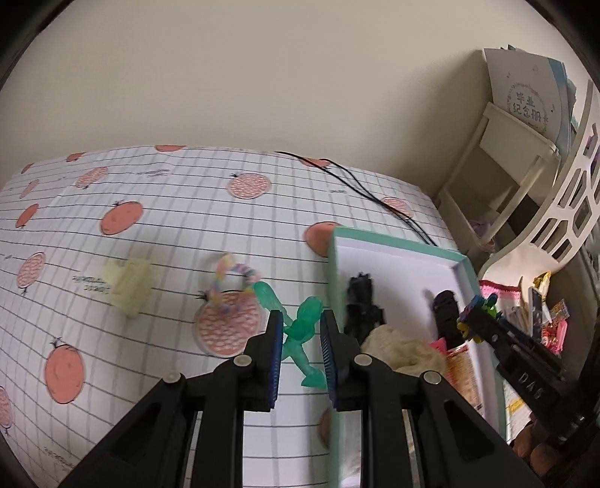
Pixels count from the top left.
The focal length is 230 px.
Question: From where this photo was taken, how far away is the pale yellow block at (129, 285)?
Answer: Roughly 6.5 inches

Question: From where this photo was taken, how far away is the point at (170, 331)?
Answer: Roughly 7.1 inches

Question: From where this photo was taken, how far away is the worktop at (158, 210)?
Answer: Roughly 10.4 inches

Question: From where this photo was taken, how far away is the teal-rimmed box at (463, 262)?
Answer: Roughly 11.6 inches

Question: From where this photo was taken, how far away is the point at (233, 207)?
Answer: Roughly 11.6 inches

